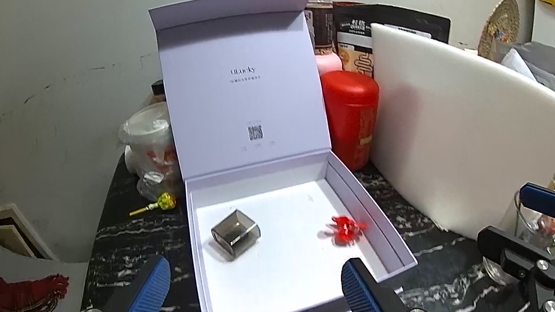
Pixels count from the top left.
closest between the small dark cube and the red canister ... small dark cube
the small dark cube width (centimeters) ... 5.0
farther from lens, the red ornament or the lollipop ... lollipop
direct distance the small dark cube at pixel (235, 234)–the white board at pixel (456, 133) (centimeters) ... 31.0
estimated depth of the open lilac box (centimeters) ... 28.4
